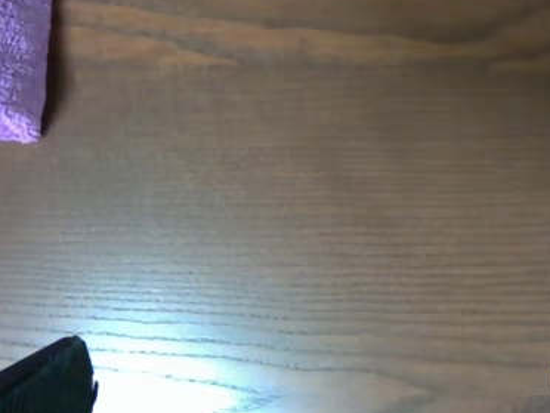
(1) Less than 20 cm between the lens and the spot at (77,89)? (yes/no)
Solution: no
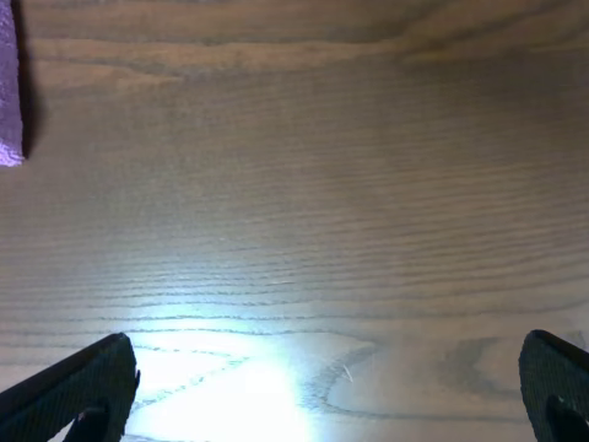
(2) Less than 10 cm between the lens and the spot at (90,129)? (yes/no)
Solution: no
